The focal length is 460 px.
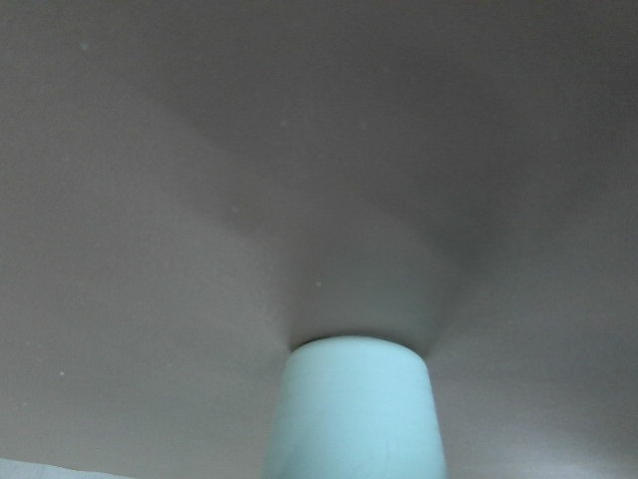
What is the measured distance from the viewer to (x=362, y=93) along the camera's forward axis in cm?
8.4

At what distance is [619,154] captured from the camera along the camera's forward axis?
0.091 m

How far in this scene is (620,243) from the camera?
116mm

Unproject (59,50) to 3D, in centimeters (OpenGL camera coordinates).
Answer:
(-4.5, 3.3, -8.0)

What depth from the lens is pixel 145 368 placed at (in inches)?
9.15

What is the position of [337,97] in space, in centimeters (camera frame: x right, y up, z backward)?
(0.3, 2.6, -8.5)

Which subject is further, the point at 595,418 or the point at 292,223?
the point at 595,418

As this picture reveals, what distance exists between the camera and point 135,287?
0.512 ft

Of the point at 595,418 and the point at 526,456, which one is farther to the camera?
the point at 526,456

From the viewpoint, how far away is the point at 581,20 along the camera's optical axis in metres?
0.070

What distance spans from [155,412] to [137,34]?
0.972 ft

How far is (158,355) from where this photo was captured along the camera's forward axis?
215 millimetres

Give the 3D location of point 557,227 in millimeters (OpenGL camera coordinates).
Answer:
(58, 4, -112)

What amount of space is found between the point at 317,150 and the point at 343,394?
0.095 meters

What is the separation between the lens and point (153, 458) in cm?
51.7

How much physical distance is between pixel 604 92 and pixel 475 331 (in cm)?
10.6

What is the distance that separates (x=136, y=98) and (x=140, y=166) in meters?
0.020

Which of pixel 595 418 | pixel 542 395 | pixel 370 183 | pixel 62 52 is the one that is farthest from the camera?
pixel 595 418

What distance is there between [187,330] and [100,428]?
26.5cm

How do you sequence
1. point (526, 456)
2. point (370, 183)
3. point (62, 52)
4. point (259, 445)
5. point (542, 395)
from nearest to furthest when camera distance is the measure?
point (62, 52), point (370, 183), point (542, 395), point (526, 456), point (259, 445)

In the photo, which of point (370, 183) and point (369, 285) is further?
point (369, 285)

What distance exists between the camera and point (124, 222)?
0.124 m
